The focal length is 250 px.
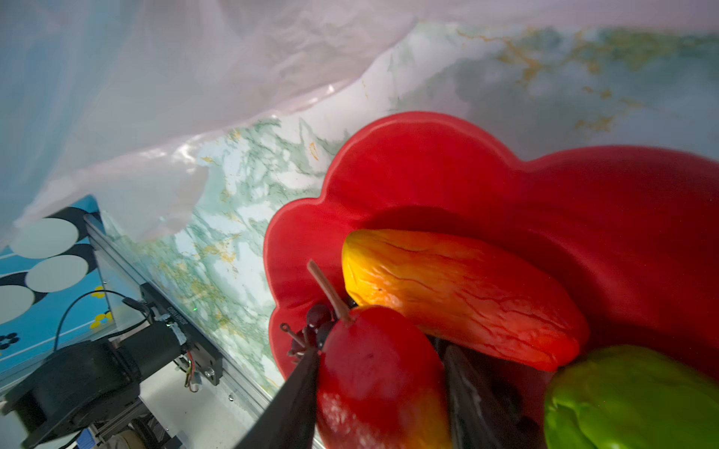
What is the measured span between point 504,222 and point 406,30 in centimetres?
10.4

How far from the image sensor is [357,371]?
0.259 feet

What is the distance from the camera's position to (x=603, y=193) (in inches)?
3.29

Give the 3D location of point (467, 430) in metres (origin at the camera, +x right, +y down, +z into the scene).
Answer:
(0.025, 0.052, 0.066)

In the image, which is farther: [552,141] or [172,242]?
[172,242]

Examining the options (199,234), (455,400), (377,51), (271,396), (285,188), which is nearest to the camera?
(455,400)

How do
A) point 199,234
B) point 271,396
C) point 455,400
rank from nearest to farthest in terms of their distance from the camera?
point 455,400
point 199,234
point 271,396

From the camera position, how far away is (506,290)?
0.109m

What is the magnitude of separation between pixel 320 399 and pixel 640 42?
0.550 ft

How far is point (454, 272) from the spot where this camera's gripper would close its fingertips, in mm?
51

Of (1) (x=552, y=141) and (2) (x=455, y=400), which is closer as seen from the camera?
(2) (x=455, y=400)

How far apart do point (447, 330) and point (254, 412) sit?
379mm

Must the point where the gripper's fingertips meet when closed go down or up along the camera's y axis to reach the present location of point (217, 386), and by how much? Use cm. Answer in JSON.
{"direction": "down", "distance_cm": 19.4}

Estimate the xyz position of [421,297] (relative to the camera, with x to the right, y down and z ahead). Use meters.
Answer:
(0.022, 0.034, 0.117)

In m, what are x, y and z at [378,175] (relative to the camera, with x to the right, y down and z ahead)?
(0.003, -0.020, 0.120)

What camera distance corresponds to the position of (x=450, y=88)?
12.8 centimetres

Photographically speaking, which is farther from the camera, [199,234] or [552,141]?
[199,234]

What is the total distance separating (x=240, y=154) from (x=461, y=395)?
0.722 feet

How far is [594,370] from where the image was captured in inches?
3.89

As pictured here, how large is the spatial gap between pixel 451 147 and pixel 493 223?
0.051m

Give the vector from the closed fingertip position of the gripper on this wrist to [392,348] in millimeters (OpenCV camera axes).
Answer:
(6, -12, -15)

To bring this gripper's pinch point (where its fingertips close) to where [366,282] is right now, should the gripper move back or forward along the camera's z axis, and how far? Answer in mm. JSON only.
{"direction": "forward", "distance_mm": 32}

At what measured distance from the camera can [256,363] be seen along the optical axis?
31.6 centimetres

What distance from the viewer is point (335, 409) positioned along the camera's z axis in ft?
0.254

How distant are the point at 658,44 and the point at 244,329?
1.256ft

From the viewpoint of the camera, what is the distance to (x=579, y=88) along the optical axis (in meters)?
0.107

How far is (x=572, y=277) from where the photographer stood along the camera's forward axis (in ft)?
0.388
